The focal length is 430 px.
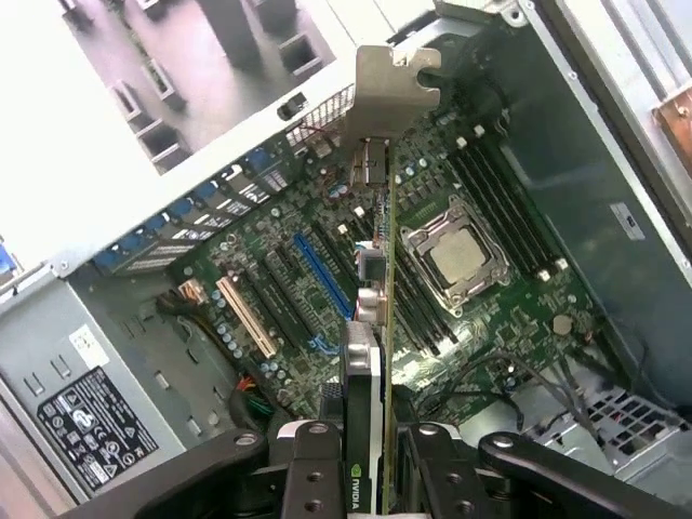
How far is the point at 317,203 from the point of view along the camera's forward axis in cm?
40.5

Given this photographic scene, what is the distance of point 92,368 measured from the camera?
26.0 cm

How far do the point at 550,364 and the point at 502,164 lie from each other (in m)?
0.202

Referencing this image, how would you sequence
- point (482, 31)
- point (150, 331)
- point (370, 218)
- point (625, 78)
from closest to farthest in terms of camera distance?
point (482, 31) → point (150, 331) → point (370, 218) → point (625, 78)

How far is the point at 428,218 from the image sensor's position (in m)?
0.405

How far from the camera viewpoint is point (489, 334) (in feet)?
1.355

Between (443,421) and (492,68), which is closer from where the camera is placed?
(492,68)

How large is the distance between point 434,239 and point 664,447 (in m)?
0.253

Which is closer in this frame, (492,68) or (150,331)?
(150,331)

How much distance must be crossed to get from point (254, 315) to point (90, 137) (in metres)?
0.239

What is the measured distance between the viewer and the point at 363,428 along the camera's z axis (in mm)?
127

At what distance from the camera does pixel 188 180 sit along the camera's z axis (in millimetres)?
253

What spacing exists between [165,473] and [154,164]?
363mm

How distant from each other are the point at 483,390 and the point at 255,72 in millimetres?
383

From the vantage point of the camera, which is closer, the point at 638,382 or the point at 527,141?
the point at 527,141

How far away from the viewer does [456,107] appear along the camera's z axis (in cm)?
40.3

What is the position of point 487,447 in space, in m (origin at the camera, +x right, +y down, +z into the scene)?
(0.032, 0.042, 0.097)

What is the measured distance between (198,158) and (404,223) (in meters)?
0.212

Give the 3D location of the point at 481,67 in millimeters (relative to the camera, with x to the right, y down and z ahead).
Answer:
(112, -162, 347)

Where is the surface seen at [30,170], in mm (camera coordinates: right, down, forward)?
(-312, -93, 417)

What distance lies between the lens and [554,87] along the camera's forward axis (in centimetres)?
27.3

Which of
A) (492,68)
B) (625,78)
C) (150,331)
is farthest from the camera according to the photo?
(625,78)

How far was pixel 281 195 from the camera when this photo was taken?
40.5 centimetres
